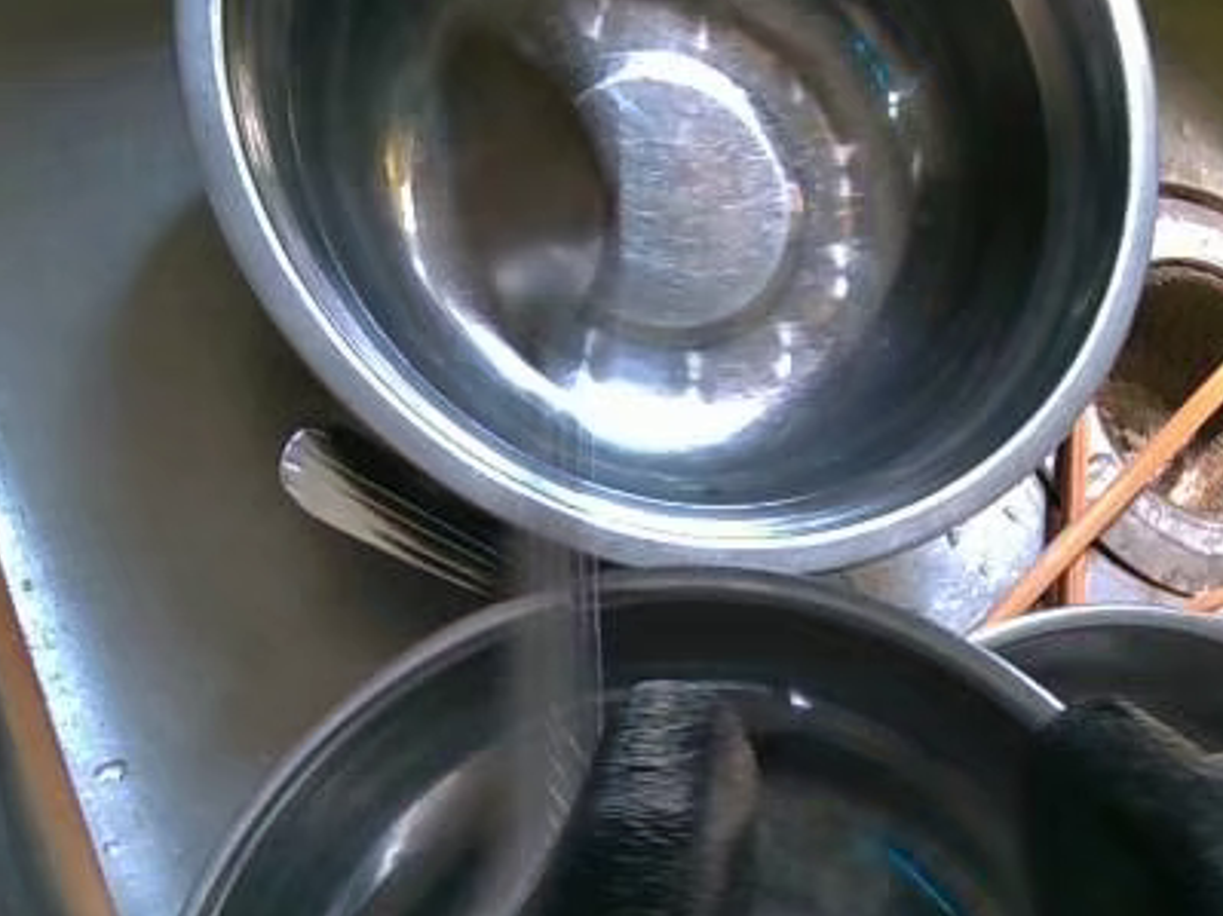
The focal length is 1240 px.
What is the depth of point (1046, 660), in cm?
26.4
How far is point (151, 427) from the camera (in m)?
0.240
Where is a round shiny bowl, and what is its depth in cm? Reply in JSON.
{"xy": [862, 246], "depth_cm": 25.1}
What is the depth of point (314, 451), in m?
0.229
